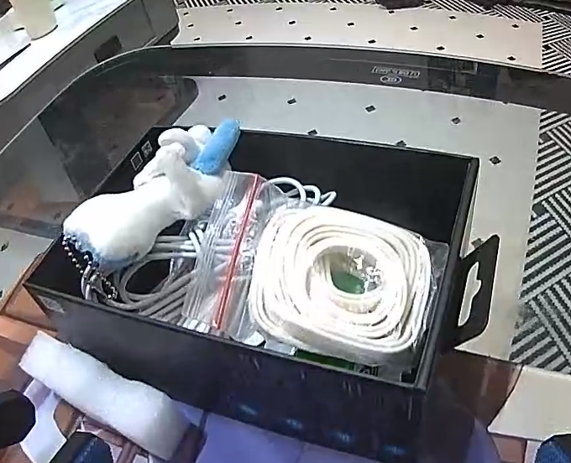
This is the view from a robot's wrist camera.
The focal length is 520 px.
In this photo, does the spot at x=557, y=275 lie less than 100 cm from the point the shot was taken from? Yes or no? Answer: yes
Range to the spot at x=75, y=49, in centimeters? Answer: about 91.1 cm
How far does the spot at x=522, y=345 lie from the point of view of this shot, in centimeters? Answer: about 65.2 cm
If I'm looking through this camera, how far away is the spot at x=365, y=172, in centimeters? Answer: about 24.6 cm
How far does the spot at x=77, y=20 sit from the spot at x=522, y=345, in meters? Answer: about 1.051 m
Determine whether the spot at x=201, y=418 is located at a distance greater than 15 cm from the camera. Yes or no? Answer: yes
